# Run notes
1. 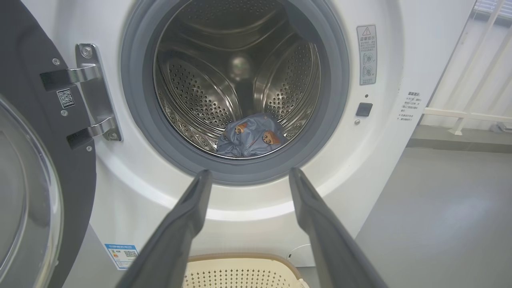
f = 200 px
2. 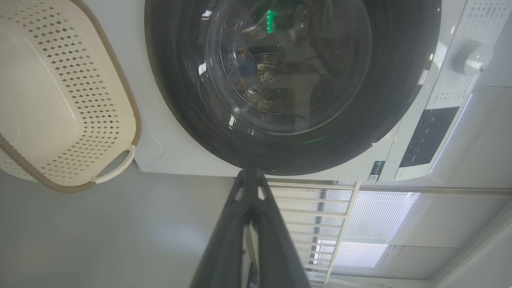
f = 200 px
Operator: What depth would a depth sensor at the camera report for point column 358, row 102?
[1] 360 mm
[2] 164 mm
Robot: [1] 360 mm
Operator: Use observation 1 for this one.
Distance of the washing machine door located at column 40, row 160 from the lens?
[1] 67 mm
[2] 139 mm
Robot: [2] 139 mm
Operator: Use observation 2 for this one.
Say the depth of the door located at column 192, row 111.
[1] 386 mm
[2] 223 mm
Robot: [1] 386 mm
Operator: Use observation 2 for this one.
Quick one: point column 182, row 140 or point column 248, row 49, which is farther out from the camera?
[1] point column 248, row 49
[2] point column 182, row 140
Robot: [2] point column 182, row 140
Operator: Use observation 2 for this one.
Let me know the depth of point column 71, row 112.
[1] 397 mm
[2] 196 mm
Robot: [1] 397 mm
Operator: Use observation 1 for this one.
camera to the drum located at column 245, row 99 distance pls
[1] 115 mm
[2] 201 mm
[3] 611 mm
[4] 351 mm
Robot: [3] 611 mm
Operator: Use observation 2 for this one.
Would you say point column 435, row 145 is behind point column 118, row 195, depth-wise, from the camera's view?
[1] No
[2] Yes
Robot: [1] No
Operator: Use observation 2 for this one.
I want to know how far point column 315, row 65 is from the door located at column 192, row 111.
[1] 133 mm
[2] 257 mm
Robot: [2] 257 mm
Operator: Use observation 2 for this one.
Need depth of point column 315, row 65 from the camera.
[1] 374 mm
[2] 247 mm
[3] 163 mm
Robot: [1] 374 mm
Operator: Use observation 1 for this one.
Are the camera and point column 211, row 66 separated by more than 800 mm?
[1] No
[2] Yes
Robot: [1] No
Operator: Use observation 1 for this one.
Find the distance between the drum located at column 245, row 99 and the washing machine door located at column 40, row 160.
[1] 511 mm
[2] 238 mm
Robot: [1] 511 mm
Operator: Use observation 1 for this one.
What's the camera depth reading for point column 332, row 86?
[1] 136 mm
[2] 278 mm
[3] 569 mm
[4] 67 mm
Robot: [2] 278 mm
